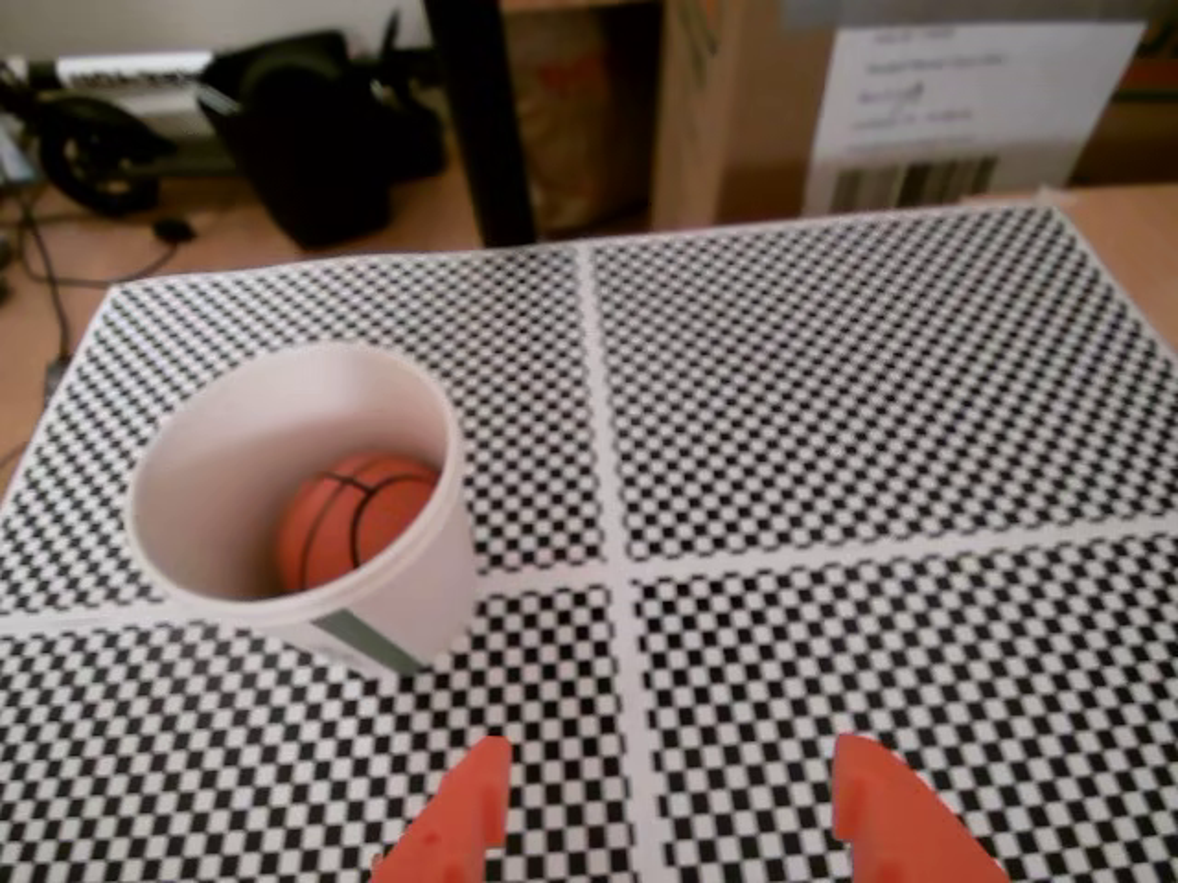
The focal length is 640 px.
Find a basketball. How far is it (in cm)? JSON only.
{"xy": [354, 525], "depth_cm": 19.8}
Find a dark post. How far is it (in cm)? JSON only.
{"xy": [483, 120], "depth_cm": 32.2}
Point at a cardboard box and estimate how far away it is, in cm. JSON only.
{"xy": [958, 102], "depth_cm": 50.5}
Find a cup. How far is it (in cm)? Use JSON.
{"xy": [396, 609], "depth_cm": 18.2}
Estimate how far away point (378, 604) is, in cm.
17.0
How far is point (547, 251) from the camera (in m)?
0.370
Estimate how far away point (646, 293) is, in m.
0.348
